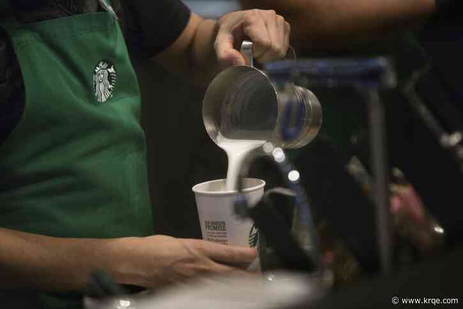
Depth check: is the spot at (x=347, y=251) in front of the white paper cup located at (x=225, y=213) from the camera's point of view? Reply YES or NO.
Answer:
YES
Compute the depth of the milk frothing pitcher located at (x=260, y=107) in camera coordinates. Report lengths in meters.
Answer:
1.116 meters
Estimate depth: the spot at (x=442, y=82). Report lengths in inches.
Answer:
36.7 inches
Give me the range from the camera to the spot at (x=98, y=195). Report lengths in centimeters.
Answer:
116.8 centimeters
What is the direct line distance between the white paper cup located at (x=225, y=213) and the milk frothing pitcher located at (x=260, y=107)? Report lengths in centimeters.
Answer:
15.7 centimeters
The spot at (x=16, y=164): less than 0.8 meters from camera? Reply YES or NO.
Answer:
NO
